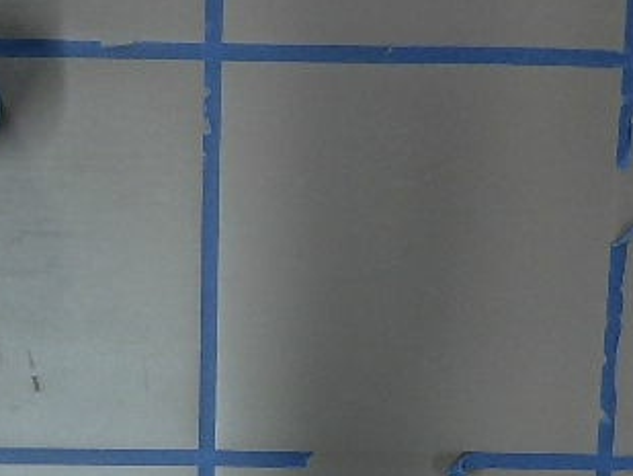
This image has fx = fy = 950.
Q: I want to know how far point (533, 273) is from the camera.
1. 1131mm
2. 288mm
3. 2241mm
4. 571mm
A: 4. 571mm
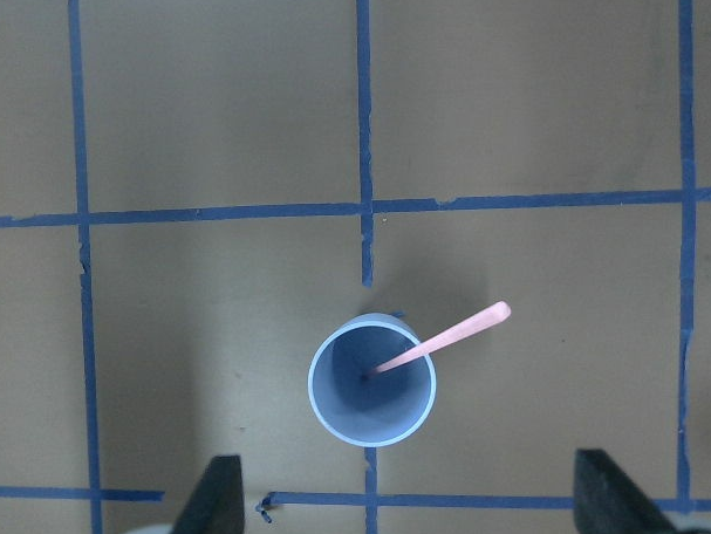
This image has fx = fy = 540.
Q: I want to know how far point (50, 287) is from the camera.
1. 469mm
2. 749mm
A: 1. 469mm
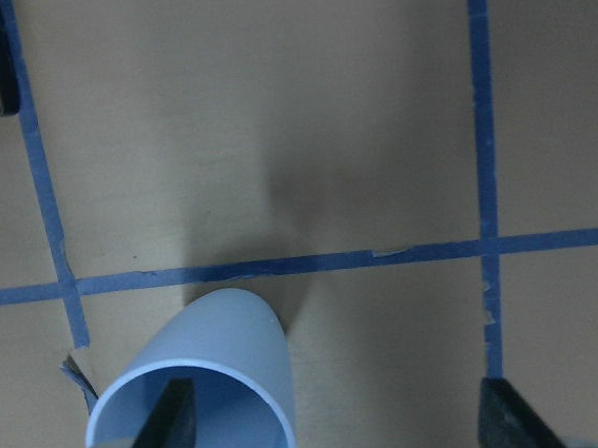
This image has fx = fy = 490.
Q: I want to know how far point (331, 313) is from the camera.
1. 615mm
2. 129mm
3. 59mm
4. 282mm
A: 4. 282mm
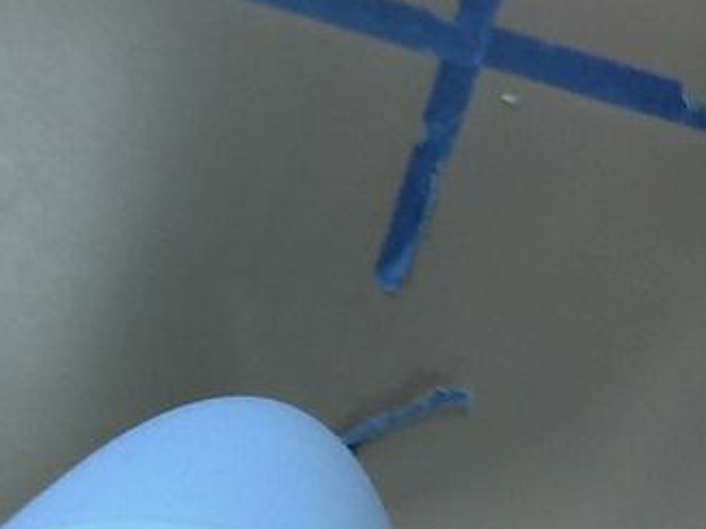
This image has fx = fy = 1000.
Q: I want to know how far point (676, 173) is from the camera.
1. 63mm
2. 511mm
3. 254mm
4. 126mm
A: 3. 254mm
